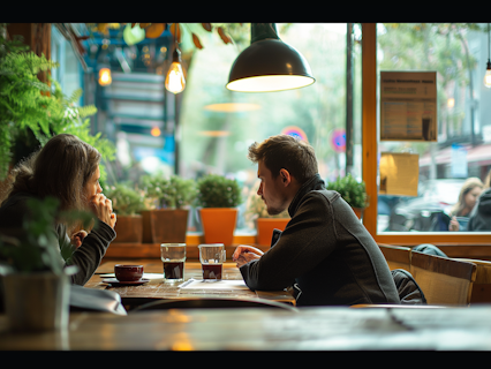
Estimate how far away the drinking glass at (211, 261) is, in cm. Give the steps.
Opposite edges: (212, 243), (212, 280)
Real size ≈ 15.3 cm
Size in pixels = 280 - 243 = 37 px
Focal length ≈ 500 px
Depth = focal length × real size / size in pixels = 500 × 15.3 / 37 = 206.8 cm
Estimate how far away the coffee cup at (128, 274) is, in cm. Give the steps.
Opposite edges: (114, 272), (143, 272)
Real size ≈ 11.9 cm
Size in pixels = 143 - 114 = 29 px
Depth = focal length × real size / size in pixels = 500 × 11.9 / 29 = 205.2 cm
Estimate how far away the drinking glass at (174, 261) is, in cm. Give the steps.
Opposite edges: (173, 243), (173, 279)
Real size ≈ 15.4 cm
Size in pixels = 279 - 243 = 36 px
Depth = focal length × real size / size in pixels = 500 × 15.4 / 36 = 213.9 cm
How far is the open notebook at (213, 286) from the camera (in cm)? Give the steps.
Opposite edges: (178, 286), (247, 287)
Real size ≈ 27.1 cm
Size in pixels = √((247 - 178)² + (287 - 286)²) = 69 px
Depth = focal length × real size / size in pixels = 500 × 27.1 / 69 = 196.4 cm
